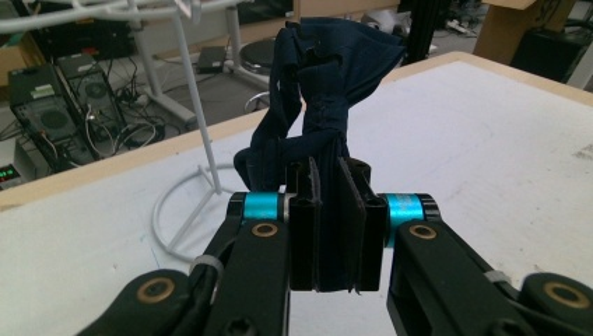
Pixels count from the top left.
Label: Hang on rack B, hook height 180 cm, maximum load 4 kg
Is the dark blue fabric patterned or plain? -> Plain, no visible print
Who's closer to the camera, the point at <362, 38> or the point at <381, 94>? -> the point at <362, 38>
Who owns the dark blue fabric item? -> I can't tell who owns it from the photo.
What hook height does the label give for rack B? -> The label gives a hook height of 180 cm.
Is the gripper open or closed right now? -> Closed on the fabric
